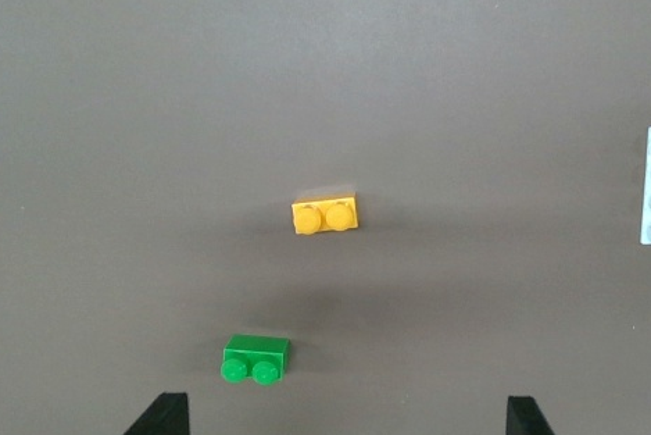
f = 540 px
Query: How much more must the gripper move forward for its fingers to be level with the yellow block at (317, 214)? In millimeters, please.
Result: 368 millimeters.
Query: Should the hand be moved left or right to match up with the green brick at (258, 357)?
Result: The answer is left.
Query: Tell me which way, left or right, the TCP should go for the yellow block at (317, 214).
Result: Left, as far as I can tell.
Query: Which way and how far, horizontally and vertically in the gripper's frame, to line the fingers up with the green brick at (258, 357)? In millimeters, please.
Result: It's 121 millimeters to the left and 133 millimeters down.
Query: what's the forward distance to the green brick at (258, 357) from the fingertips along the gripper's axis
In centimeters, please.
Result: 38.5 centimeters along the approach axis.
